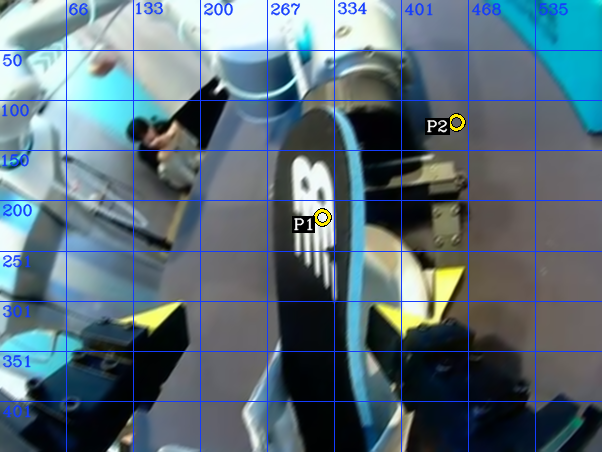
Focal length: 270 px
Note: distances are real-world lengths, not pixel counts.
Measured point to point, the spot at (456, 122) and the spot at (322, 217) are twenty-two centimetres apart.
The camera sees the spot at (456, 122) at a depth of twenty-three centimetres.
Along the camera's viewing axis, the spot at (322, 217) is eleven centimetres out.
